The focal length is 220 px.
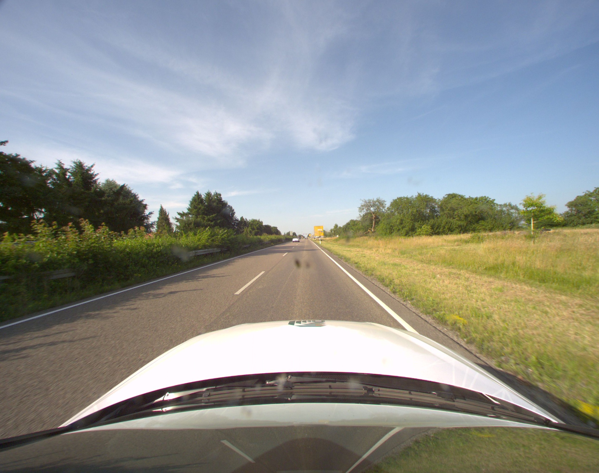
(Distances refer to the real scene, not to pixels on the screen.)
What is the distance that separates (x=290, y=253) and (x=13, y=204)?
1033 inches

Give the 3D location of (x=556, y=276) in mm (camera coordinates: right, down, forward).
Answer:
(7179, 1168, 6374)

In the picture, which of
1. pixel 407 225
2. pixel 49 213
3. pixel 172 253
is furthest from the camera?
pixel 407 225

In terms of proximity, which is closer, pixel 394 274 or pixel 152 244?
pixel 394 274

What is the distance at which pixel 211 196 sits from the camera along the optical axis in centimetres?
7255

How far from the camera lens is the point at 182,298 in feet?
19.0

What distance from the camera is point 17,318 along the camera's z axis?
14.8 feet

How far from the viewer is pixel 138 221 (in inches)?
1415

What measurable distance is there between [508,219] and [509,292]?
1977 inches

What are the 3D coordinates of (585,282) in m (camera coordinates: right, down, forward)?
(7.13, 1.18, 5.67)

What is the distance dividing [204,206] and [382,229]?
45579 millimetres

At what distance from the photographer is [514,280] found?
6.82m

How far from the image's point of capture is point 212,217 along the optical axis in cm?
5879

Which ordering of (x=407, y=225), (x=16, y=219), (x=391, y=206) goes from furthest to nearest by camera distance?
1. (x=391, y=206)
2. (x=407, y=225)
3. (x=16, y=219)

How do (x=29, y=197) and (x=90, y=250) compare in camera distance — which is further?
(x=29, y=197)

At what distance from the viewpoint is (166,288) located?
22.6 feet

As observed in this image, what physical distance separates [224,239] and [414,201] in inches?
1531

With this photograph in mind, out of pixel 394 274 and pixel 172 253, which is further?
pixel 172 253

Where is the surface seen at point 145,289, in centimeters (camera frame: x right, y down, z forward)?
(-478, 163, 679)

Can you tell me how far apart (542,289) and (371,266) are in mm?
5704

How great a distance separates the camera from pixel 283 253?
20966 mm

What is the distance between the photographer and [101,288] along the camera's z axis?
21.8ft

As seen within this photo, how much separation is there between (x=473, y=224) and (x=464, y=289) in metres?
46.6
